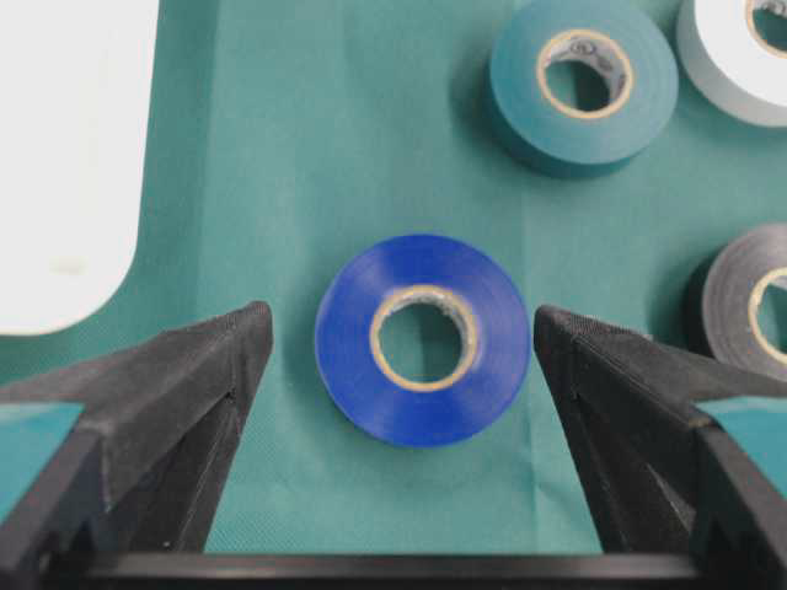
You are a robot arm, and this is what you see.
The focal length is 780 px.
Input: Determine the physical width of the blue roll @ (x=406, y=271). (Unit: millimetres) Just the number.
Output: 72
Input: How much distance separates the camera from the blue roll @ (x=406, y=271)? (Unit: millimetres) Just the number.
Output: 270
